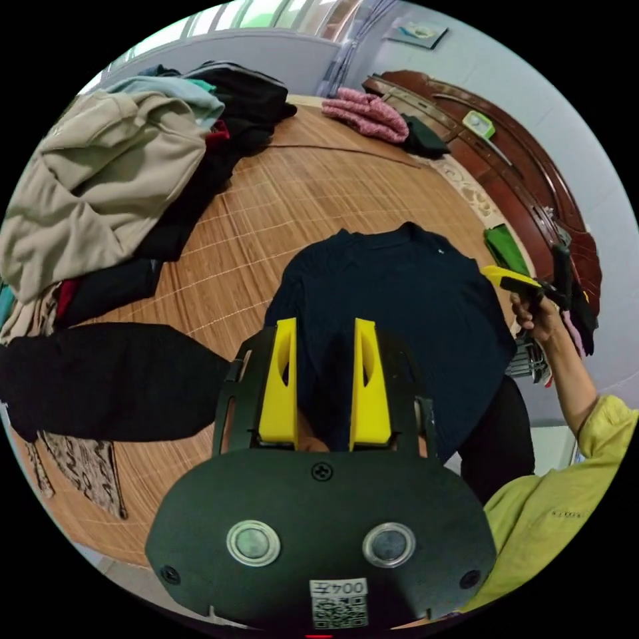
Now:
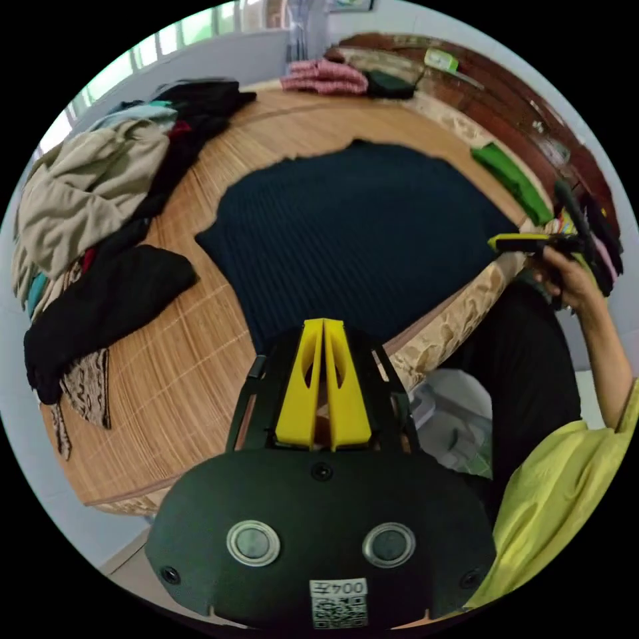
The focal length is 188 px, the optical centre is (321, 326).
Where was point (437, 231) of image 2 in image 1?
[463, 354]
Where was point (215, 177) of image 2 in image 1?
[257, 228]
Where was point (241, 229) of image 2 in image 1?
[311, 347]
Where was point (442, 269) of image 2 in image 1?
[460, 392]
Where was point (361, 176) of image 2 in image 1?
[419, 290]
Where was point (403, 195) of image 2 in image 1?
[447, 318]
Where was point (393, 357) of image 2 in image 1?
hidden
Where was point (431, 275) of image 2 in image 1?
[454, 399]
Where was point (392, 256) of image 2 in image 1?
[434, 388]
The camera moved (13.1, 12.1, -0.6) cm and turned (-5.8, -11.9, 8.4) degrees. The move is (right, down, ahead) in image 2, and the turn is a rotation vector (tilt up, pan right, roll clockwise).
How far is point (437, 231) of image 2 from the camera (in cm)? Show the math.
Same point in image 1: (463, 354)
Lens distortion: too large to triangulate
Depth by eye ≈ 22.0 cm
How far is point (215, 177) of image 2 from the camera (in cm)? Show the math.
Same point in image 1: (257, 228)
Lens distortion: too large to triangulate
Depth by eye ≈ 25.0 cm
